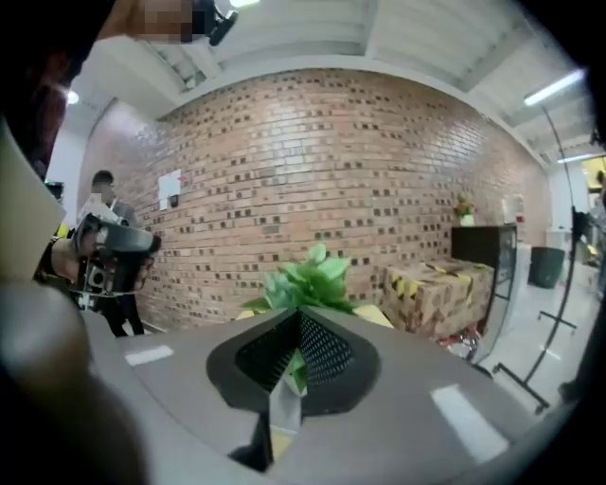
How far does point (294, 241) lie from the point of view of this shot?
89.1 cm
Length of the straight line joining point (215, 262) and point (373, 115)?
161.8 cm
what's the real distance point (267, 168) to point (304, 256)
63.2 cm
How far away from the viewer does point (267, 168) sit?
88.2 cm
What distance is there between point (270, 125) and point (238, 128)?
26.7 cm
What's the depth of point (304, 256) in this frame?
88.9 cm
